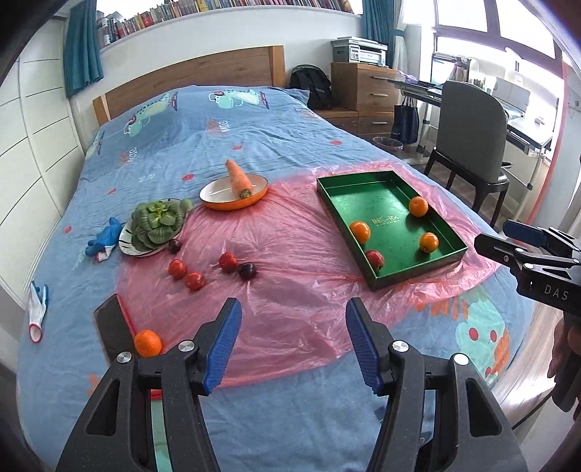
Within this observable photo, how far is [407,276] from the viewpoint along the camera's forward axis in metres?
0.32

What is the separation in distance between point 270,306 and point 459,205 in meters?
0.54

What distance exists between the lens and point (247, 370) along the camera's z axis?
0.25 metres

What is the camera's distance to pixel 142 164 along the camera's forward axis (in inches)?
30.54

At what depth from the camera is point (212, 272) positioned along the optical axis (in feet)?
1.19

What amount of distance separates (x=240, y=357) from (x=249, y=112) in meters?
1.24

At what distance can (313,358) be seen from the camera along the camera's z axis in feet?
0.84

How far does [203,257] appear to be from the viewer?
0.38 meters

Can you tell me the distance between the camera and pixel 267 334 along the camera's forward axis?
11.11 inches

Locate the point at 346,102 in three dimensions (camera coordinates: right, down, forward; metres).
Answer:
(0.460, -1.190, 1.551)

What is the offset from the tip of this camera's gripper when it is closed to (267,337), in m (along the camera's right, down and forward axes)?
(-0.031, 0.088, 0.148)

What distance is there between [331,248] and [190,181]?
483 mm

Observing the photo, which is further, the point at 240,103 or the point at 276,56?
the point at 276,56

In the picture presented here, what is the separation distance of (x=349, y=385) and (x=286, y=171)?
54.7cm

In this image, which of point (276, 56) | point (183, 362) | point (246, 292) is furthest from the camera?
point (276, 56)

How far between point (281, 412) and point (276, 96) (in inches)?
61.30

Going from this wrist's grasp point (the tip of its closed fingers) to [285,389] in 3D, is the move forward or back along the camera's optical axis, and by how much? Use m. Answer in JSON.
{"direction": "forward", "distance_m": 0.104}

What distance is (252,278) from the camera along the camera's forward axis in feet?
1.14

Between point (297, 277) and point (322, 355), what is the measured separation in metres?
0.13

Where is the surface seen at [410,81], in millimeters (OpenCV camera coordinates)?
(824, -1135, 1073)

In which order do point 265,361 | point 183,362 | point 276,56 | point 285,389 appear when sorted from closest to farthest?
point 183,362, point 285,389, point 265,361, point 276,56

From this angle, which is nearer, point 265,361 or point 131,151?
point 265,361

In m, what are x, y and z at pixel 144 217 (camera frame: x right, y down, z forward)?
(-0.291, -0.055, 0.370)

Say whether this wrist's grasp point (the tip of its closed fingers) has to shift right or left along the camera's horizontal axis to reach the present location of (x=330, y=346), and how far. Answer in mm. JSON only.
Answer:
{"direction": "right", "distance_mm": 51}

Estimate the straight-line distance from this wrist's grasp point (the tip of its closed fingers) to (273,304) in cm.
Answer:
19.2

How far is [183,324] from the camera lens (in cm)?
29.6

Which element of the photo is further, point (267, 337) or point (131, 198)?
point (131, 198)
